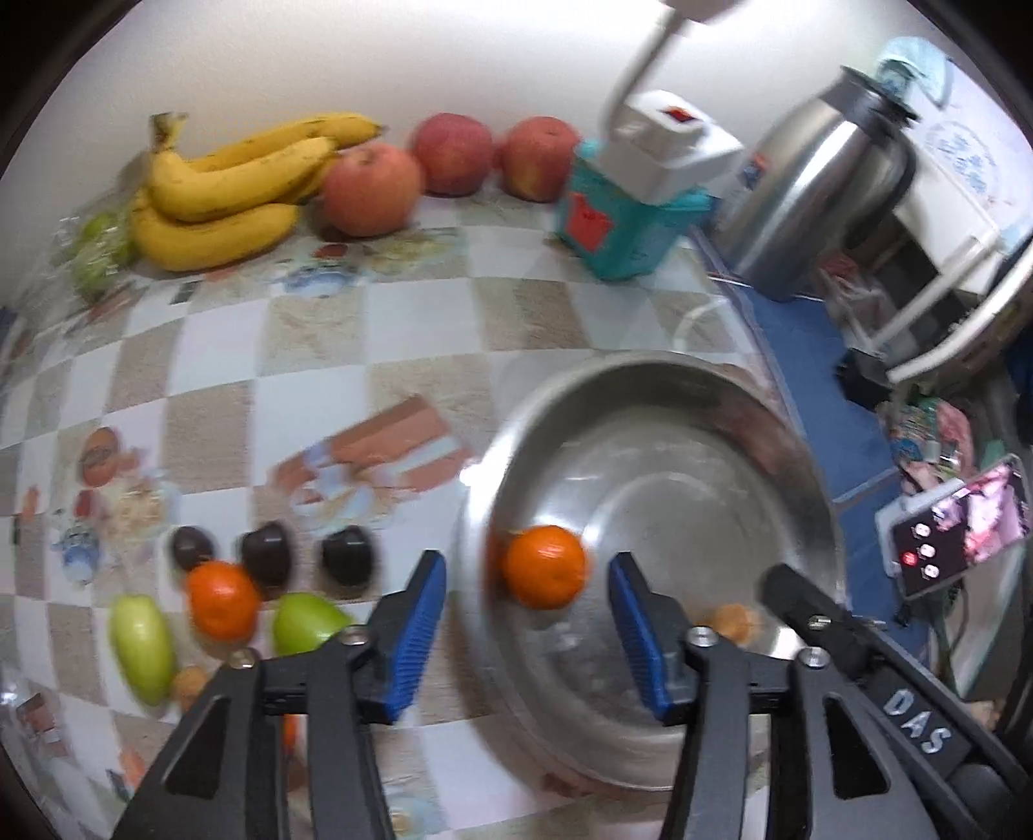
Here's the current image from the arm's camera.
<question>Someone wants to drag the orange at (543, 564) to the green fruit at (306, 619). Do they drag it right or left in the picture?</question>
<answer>left</answer>
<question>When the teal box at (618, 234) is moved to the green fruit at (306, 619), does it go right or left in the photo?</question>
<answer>left</answer>
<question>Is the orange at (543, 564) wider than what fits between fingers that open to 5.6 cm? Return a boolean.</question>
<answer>false</answer>
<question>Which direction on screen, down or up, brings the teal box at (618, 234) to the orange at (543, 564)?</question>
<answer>down</answer>
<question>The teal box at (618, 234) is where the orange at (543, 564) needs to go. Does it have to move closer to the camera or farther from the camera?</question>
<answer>farther</answer>
